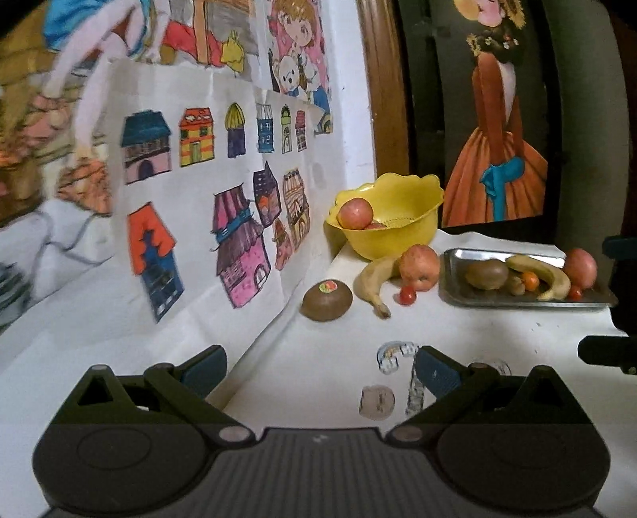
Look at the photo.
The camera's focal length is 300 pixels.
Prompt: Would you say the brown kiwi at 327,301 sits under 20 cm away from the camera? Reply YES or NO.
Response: NO

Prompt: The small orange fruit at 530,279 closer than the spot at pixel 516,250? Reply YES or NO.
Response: YES

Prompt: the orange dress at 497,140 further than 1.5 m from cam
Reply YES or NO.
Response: NO

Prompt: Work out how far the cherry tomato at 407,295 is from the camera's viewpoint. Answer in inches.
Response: 15.4

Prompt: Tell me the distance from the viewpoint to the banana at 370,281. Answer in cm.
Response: 41.9

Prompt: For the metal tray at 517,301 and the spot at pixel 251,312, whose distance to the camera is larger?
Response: metal tray at 517,301

